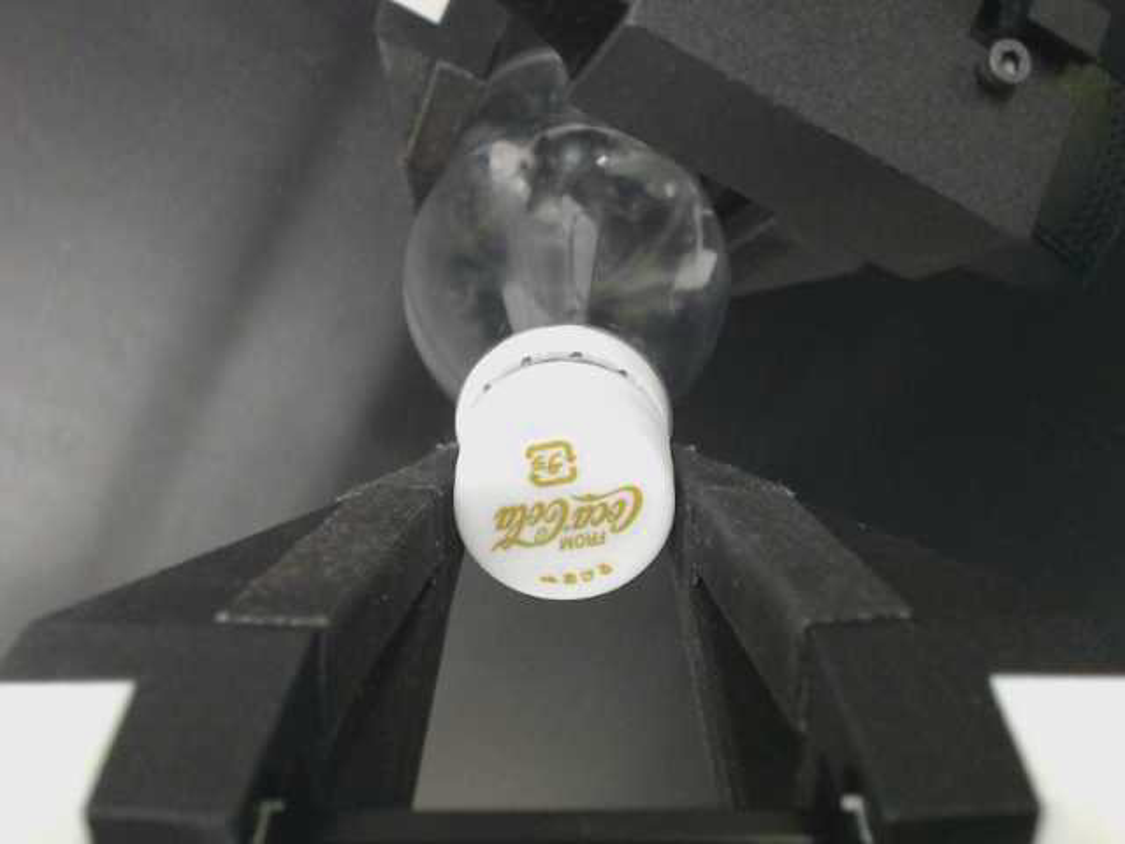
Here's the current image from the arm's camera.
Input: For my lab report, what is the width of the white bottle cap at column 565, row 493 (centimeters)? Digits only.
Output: 2.7
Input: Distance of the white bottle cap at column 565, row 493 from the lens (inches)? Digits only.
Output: 5.6
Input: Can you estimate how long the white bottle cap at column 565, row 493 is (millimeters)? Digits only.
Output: 38
